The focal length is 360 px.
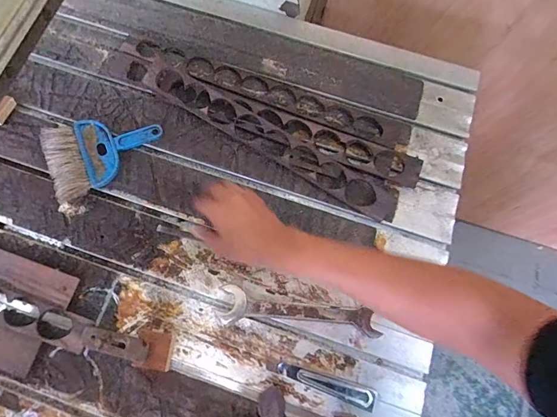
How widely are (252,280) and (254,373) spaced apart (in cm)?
13.1

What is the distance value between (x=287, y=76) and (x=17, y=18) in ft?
1.531

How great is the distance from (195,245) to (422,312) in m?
0.328

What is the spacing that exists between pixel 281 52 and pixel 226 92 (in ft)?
0.464

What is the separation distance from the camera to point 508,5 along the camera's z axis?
2.643 ft

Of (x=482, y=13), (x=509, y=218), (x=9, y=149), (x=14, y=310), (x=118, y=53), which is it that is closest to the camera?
(x=14, y=310)

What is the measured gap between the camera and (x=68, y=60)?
61.7cm

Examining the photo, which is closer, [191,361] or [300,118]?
[191,361]

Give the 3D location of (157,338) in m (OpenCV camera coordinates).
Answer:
(-0.174, 0.183, 0.494)

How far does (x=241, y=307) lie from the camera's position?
21.20 inches

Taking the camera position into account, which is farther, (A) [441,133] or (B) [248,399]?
(A) [441,133]

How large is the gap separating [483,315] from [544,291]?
1.379 m

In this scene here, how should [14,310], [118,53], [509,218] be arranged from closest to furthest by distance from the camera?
[14,310] → [118,53] → [509,218]

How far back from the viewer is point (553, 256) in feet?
4.628

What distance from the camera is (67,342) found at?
48.2 centimetres

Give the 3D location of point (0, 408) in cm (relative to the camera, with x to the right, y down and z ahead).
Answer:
(-38.6, 27.7, 45.8)

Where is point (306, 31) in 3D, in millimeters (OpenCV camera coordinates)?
(48, -339, 694)

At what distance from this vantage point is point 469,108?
69.1cm

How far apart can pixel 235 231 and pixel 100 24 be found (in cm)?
51.7

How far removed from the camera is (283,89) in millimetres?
644

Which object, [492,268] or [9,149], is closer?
[9,149]

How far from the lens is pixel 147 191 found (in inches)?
22.46

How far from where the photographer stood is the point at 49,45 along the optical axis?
62.1 centimetres
